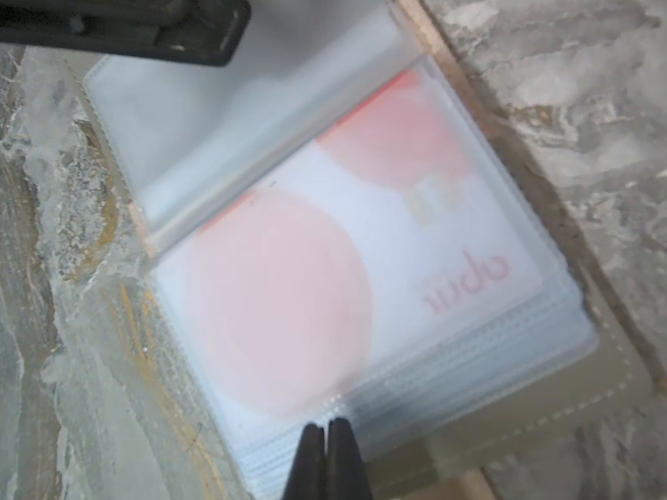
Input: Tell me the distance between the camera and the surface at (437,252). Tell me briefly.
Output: I'd say 3.9 inches.
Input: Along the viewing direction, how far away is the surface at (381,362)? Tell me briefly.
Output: The depth is 4.1 inches.
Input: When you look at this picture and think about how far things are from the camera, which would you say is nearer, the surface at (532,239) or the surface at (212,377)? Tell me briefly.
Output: It's the surface at (532,239).
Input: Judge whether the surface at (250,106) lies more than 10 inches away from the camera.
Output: nope
